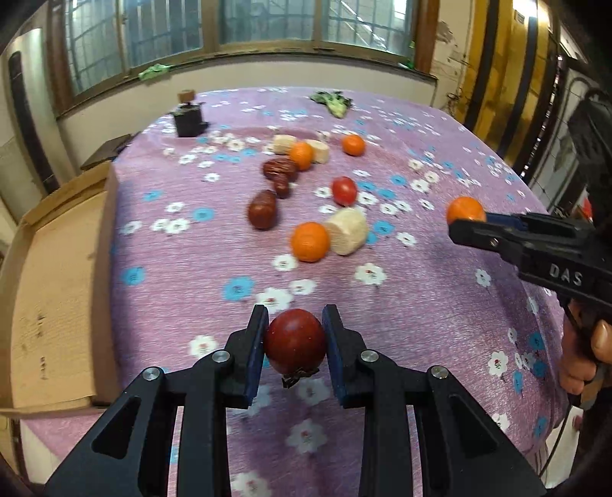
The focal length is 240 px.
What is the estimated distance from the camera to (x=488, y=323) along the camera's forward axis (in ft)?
0.51

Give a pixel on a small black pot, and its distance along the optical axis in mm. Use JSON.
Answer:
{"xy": [187, 119], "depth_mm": 345}

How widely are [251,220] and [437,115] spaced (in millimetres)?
762

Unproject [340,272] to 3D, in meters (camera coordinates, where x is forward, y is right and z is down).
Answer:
(0.191, 0.038, 0.018)

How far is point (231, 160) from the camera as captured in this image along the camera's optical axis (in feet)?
1.02

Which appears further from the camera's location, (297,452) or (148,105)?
(148,105)

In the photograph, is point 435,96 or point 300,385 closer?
point 300,385

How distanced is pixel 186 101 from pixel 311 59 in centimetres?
108.3

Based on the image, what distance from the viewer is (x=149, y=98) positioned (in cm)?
105.3

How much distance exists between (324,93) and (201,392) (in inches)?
25.47

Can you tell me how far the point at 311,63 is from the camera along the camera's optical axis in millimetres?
1021

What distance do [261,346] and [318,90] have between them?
2.456ft

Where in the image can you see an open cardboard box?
(53, 290)

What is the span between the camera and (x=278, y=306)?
0.559 ft

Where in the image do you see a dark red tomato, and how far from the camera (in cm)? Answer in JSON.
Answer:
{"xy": [295, 341], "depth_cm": 9.4}

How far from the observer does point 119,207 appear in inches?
9.63

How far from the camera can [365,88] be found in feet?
3.68

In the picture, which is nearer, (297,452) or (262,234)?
(297,452)

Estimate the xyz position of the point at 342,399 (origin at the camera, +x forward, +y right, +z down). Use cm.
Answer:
(6.6, 1.6, 4.9)

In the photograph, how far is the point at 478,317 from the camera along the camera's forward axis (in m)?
0.16

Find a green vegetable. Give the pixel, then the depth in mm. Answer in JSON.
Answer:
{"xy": [333, 103], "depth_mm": 462}

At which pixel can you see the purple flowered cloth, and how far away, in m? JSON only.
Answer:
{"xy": [401, 314], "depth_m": 0.167}
